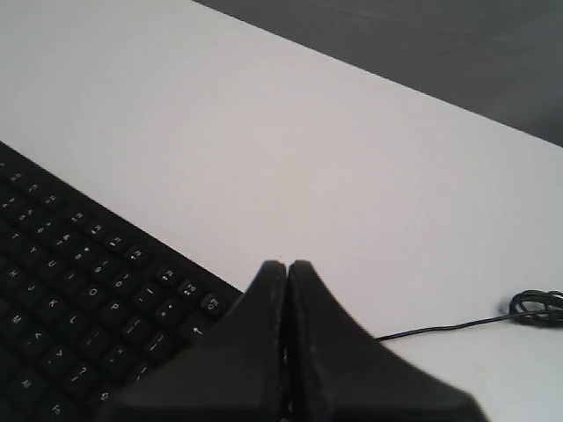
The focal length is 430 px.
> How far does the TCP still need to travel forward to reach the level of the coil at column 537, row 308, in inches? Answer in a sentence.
The approach depth from the fingertips to the coil at column 537, row 308 is about 7.4 inches.
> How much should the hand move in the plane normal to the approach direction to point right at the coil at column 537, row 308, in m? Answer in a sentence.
The in-plane displacement from the gripper axis to the coil at column 537, row 308 amounts to 0.201 metres right and 0.130 metres down.
